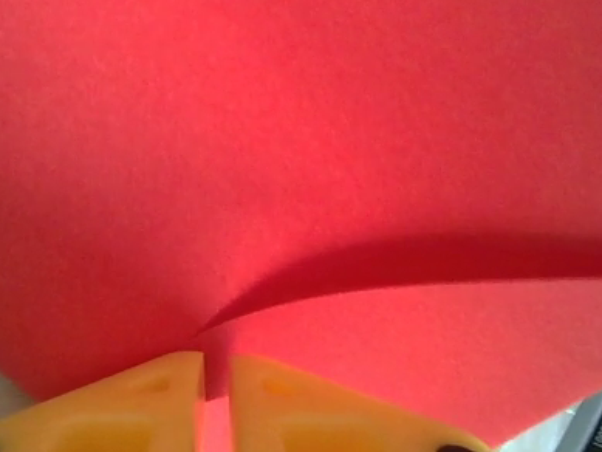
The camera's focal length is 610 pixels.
Aiming the end effector at the red paper at pixel [192, 16] requires, in the camera image, a move up.
Moving straight along its axis, the tool tip reaches the level of the red paper at pixel [192, 16] after 8mm.
